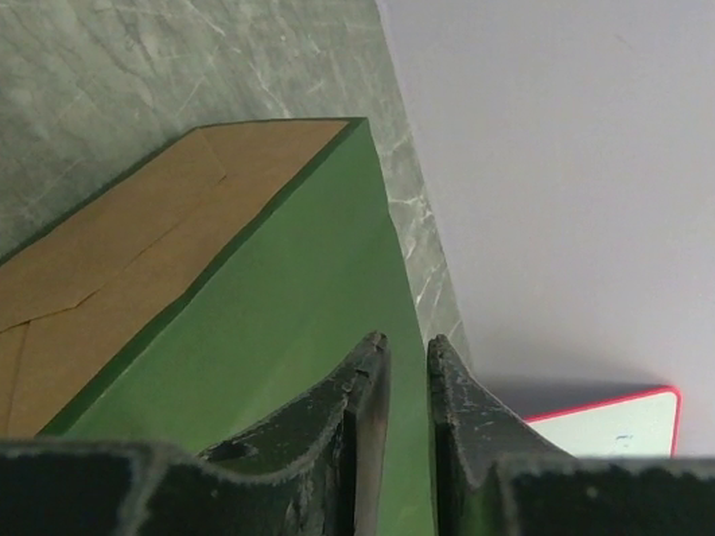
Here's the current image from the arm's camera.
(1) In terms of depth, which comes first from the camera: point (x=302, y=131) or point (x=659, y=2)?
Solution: point (x=302, y=131)
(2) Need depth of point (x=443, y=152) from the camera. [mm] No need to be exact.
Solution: 612 mm
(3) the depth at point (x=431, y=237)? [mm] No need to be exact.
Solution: 663 mm
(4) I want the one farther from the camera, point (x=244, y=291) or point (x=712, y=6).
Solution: point (x=712, y=6)
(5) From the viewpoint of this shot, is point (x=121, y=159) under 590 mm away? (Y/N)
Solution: Y
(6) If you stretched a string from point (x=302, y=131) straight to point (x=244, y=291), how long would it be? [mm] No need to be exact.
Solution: 100 mm
